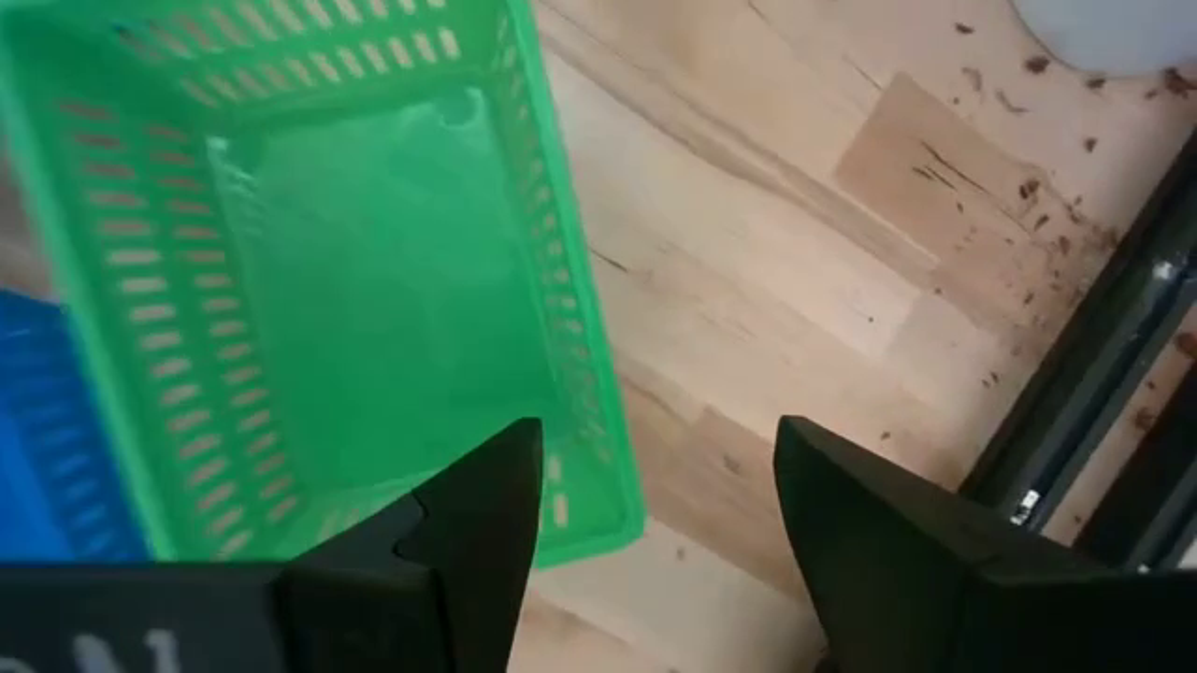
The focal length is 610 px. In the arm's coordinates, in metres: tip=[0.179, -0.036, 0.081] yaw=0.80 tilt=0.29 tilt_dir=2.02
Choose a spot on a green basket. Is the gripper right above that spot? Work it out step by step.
Green basket: pixel (288, 156)
Going straight down, the gripper lands at: (603, 368)
Gap right in the picture ~ -0.097 m
Gap up in the picture ~ 0.067 m
Picture right, in the arm's axes = (cos(yaw), sin(yaw)) = (cos(0.80), sin(0.80)) = (0.697, 0.717)
Picture up, in the arm's axes = (-sin(yaw), cos(yaw)) = (-0.717, 0.697)
Move = gap right * picture right + gap up * picture up = -0.097 * (0.697, 0.717) + 0.067 * (-0.717, 0.697) = (-0.116, -0.023) m
Goal = tip + move = (0.179, -0.036) + (-0.116, -0.023) = (0.063, -0.059) m
Length of the move = sqrt((-0.116)**2 + (-0.023)**2) = 0.118 m
Lined up (within 0.02 m)? 0.118 >= 0.02, so no
